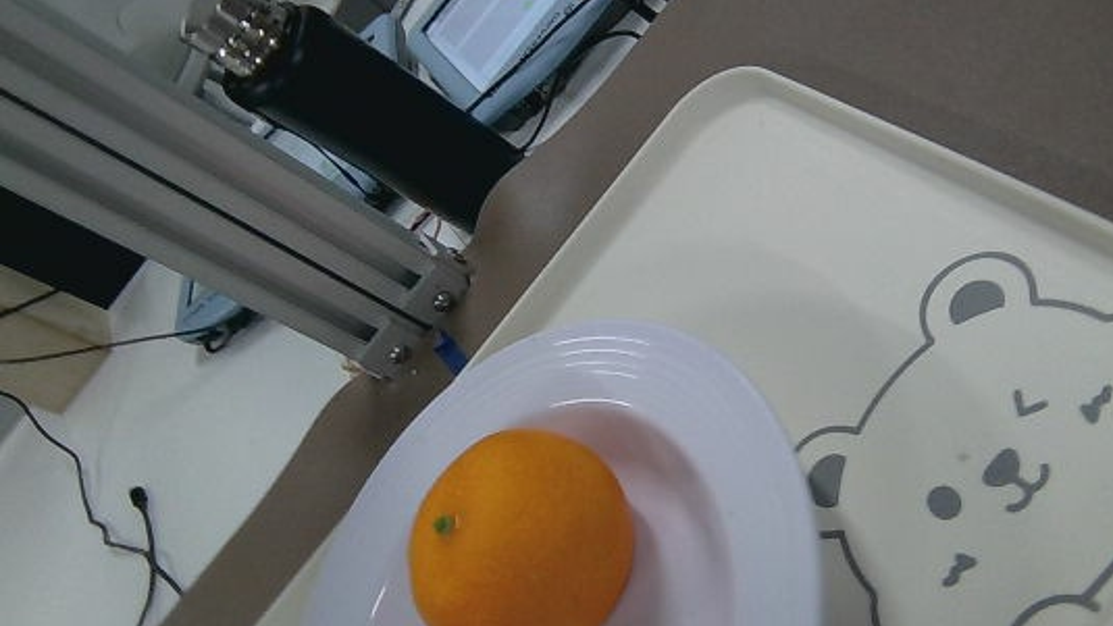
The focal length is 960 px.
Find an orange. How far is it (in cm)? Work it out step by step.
Position in the image: (521, 550)
Edges: (416, 513), (626, 583)
Apparent span = √((626 - 416)² + (583 - 513)²) = 221 px
True span ≈ 6.7 cm
Distance = focal length · true span / apparent span = 960 · 6.7 / 221 = 29.1 cm
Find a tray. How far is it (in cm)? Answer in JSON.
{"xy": [1028, 404], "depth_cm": 26.6}
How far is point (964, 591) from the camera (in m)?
0.25
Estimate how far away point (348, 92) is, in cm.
50.0
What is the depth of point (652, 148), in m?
0.41
